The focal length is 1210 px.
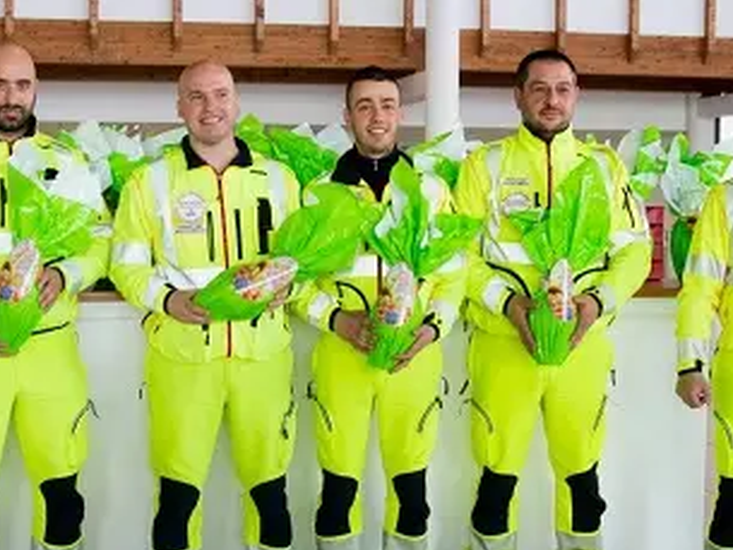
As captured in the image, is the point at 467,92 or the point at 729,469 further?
the point at 467,92

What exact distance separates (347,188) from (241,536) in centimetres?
144

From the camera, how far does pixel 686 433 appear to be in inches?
181

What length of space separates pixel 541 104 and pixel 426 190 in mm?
501

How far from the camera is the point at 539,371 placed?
12.7 feet

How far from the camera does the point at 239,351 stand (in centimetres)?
351

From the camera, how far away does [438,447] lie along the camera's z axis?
4.36 m

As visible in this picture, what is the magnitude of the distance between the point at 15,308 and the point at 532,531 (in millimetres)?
2151

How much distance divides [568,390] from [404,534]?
69 centimetres

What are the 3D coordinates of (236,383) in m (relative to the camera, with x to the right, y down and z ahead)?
(-0.38, 0.32, 3.55)

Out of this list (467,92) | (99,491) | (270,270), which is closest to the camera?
(270,270)

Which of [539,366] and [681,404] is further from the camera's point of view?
[681,404]

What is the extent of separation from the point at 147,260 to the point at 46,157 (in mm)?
434

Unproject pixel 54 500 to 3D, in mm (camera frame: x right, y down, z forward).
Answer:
(-938, 678, 3597)

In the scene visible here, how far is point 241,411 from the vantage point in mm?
3575

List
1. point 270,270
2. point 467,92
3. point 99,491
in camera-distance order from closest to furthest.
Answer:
point 270,270, point 99,491, point 467,92

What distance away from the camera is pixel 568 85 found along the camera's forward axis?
3.87 meters

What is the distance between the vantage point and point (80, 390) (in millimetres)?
3576

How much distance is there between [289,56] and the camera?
13.9 metres

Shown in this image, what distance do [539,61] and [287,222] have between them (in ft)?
3.41

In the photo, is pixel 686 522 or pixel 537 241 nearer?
pixel 537 241

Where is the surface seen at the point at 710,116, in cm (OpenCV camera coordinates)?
(479, -222, 1724)

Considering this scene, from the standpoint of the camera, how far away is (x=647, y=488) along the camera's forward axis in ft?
15.1
